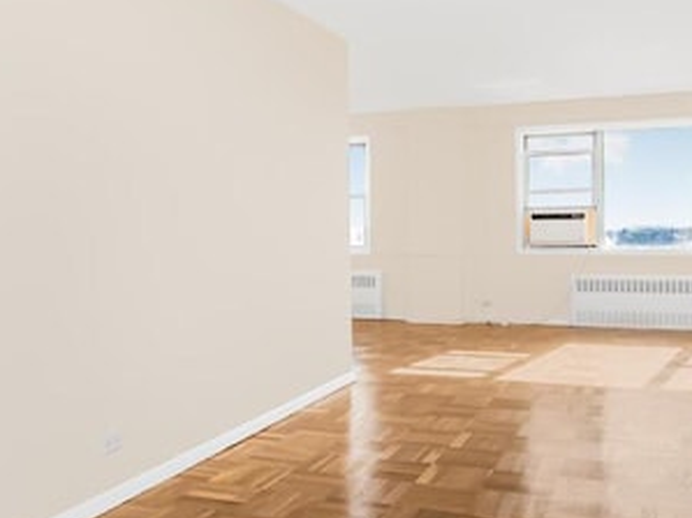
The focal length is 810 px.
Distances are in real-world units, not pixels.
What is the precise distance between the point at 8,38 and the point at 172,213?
1164 mm

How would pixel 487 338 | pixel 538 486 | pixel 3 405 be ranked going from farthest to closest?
pixel 487 338
pixel 538 486
pixel 3 405

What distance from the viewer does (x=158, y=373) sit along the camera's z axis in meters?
3.64

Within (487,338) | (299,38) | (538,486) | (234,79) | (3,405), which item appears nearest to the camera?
(3,405)

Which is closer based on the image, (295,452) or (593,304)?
(295,452)

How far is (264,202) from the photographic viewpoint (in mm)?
4621

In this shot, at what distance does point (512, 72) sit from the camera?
734 cm

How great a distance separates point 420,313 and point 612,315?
2158 millimetres

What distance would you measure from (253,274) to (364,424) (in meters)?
1.07

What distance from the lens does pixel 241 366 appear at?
4365mm

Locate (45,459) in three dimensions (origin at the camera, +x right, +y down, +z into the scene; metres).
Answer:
(-1.09, 0.72, 2.97)

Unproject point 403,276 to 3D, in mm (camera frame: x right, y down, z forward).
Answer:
(686, 204, 9683)

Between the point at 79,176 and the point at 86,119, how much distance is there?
9.1 inches

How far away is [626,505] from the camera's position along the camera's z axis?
129 inches

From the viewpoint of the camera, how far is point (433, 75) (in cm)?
743

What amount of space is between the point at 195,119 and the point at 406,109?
231 inches

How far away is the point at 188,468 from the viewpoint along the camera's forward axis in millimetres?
3813

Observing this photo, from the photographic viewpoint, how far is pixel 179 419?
3.79 meters

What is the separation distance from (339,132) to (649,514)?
3356mm

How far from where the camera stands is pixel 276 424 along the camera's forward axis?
465cm

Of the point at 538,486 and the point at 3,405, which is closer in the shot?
the point at 3,405

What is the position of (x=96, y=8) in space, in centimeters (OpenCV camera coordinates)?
(-100, -100, 322)

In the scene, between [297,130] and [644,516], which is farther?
[297,130]
